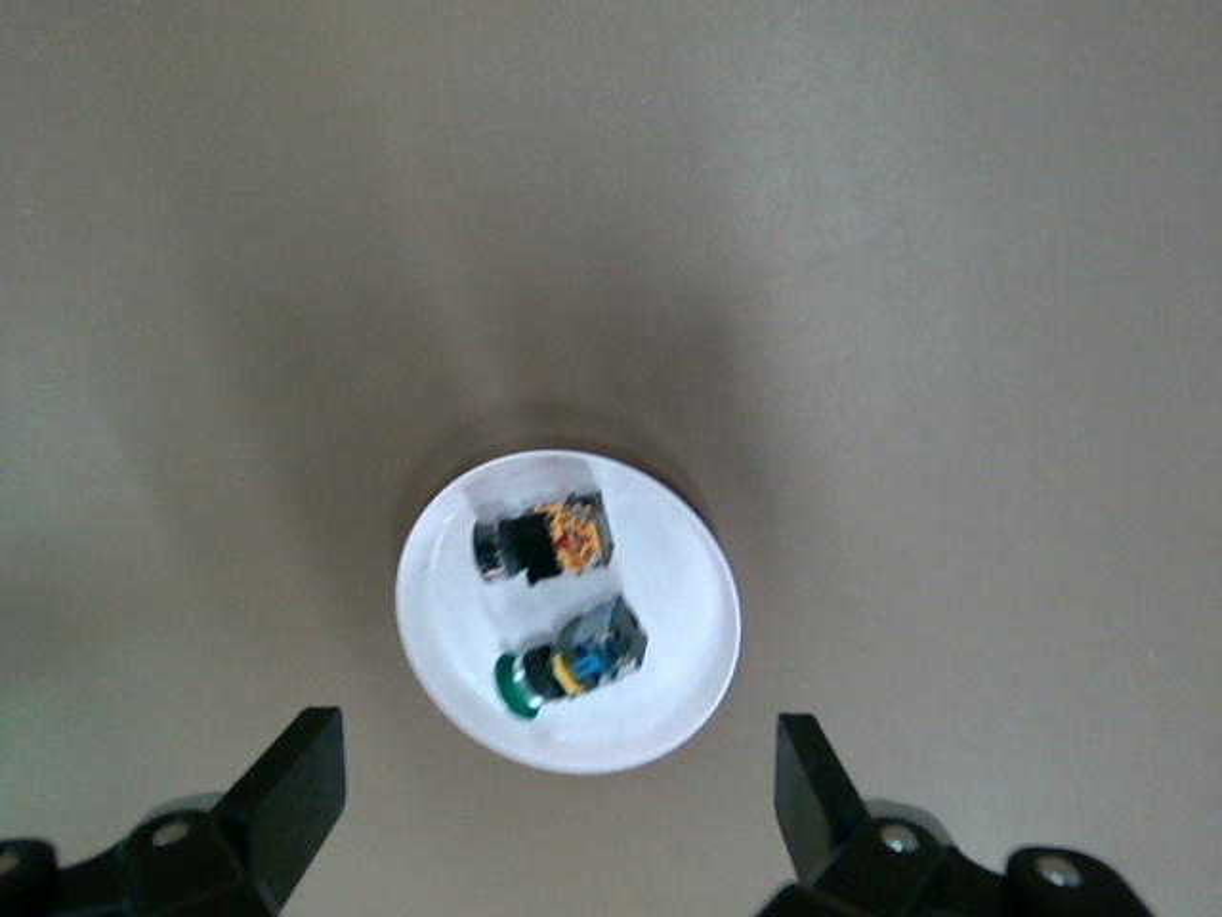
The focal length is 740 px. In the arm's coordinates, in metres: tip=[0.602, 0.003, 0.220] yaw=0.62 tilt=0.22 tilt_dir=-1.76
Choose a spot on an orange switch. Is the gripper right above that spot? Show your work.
Orange switch: at (547, 543)
Where the gripper would land: (658, 463)
Error right in the image ≈ -0.052 m
Error up in the image ≈ -0.034 m
Image right, in the arm's axes = (cos(yaw), sin(yaw)) = (cos(0.62), sin(0.62)) = (0.814, 0.581)
Image up, in the arm's axes = (-sin(yaw), cos(yaw)) = (-0.581, 0.814)
Move = error right × image right + error up × image up = -0.052 × (0.814, 0.581) + (-0.034) × (-0.581, 0.814) = (-0.023, -0.058) m
Goal = tip + move = (0.602, 0.003) + (-0.023, -0.058) = (0.579, -0.055) m
Distance to move = √((-0.023)² + (-0.058)²) = 0.062 m
Lined up (within 0.02 m)? 0.062 ≥ 0.02, so no
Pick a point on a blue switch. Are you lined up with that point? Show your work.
Blue switch: at (569, 660)
Where the gripper would land: (658, 463)
Error right in the image ≈ -0.042 m
Error up in the image ≈ -0.095 m
Image right, in the arm's axes = (cos(yaw), sin(yaw)) = (cos(0.62), sin(0.62)) = (0.814, 0.581)
Image up, in the arm's axes = (-sin(yaw), cos(yaw)) = (-0.581, 0.814)
Move = error right × image right + error up × image up = -0.042 × (0.814, 0.581) + (-0.095) × (-0.581, 0.814) = (0.021, -0.102) m
Goal = tip + move = (0.602, 0.003) + (0.021, -0.102) = (0.623, -0.099) m
Distance to move = √(0.021² + (-0.102)²) = 0.104 m
Lined up (within 0.02 m)? 0.104 ≥ 0.02, so no
